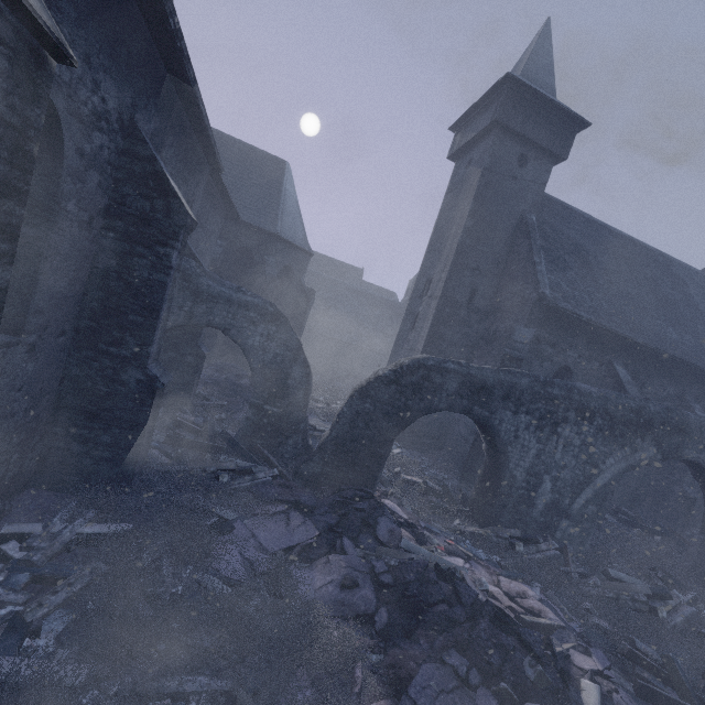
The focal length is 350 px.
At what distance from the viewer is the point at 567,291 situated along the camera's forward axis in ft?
44.6

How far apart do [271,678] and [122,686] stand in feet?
4.59

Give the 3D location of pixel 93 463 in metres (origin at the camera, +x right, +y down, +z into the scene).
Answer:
(-4.29, 1.83, 5.84)

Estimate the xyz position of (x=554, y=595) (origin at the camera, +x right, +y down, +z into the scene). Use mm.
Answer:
(4039, 4853, 7043)

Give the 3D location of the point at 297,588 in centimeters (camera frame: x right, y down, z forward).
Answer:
(-78, 340, 507)

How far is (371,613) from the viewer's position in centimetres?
498

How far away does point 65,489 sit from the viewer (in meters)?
5.25

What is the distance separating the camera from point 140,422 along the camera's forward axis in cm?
591

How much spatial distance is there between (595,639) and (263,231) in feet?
61.1

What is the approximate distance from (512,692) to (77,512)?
6.21 meters

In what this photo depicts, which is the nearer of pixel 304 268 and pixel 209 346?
pixel 209 346

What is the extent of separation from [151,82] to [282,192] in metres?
15.0

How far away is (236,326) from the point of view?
862 centimetres

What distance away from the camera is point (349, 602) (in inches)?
200

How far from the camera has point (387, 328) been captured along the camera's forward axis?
38.1 m

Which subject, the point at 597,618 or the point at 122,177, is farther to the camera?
the point at 597,618

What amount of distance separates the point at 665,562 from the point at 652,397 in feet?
22.0

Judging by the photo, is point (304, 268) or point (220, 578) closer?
point (220, 578)

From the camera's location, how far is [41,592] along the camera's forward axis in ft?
13.5

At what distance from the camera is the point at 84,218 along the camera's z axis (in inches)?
193

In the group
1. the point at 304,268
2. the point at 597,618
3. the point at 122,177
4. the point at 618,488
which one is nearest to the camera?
the point at 122,177

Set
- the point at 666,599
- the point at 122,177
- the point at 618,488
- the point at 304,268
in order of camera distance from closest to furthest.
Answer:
the point at 122,177 → the point at 666,599 → the point at 618,488 → the point at 304,268

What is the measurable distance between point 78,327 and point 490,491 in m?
9.38
